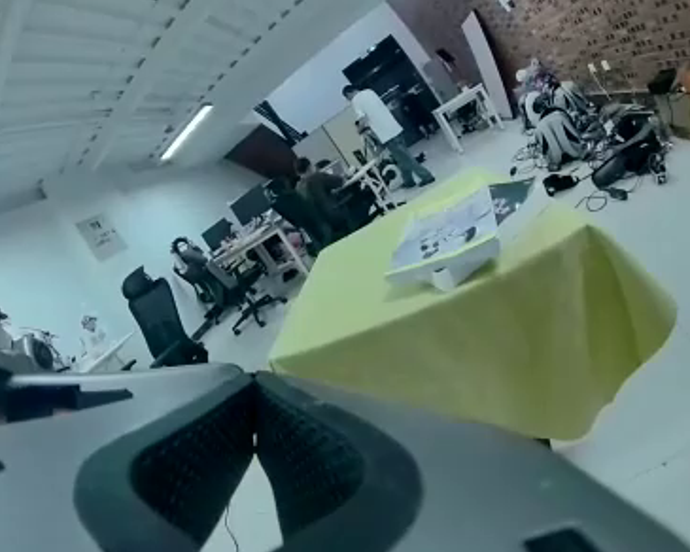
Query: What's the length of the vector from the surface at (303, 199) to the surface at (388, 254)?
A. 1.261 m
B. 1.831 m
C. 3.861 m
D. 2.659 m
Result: B
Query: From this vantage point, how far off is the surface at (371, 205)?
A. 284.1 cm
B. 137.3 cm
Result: A
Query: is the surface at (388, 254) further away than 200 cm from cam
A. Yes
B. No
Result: B
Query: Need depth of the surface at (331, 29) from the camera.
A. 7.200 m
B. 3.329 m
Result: B
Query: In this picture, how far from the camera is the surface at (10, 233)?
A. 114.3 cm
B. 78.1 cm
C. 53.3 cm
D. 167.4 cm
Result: D
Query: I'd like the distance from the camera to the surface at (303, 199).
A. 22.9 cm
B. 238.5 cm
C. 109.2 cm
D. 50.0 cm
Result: B
